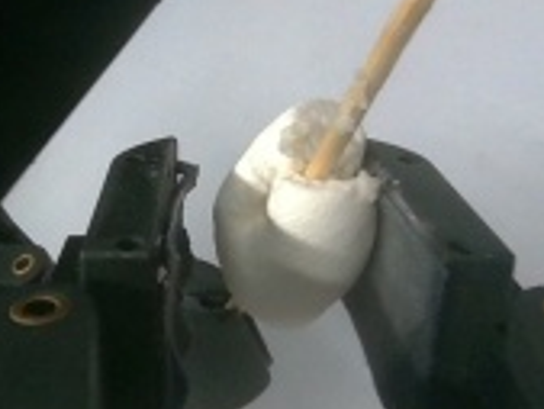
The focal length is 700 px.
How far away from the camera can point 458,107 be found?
23.2cm

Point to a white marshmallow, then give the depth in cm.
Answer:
(300, 220), 9.6 cm

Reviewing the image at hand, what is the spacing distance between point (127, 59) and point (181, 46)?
0.054 m

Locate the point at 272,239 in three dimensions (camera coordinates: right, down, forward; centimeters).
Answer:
(0.0, 0.5, 9.8)

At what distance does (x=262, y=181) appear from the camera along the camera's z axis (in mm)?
100

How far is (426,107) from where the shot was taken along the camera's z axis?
241mm

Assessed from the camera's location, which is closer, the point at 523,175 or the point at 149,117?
the point at 523,175

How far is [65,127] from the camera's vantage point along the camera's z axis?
0.418 metres

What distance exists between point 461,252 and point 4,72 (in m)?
0.919

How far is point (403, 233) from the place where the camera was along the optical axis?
86 mm

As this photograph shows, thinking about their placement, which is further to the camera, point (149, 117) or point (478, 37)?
point (149, 117)

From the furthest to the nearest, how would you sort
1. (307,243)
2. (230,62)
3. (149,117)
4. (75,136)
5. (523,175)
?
(75,136)
(149,117)
(230,62)
(523,175)
(307,243)

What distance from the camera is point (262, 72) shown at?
0.313 metres

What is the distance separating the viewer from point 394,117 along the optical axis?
248mm

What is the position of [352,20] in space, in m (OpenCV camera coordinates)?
(0.032, -0.076, 0.288)

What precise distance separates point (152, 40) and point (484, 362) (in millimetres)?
352

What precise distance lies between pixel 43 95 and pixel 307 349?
790 millimetres

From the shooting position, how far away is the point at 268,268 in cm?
9.9
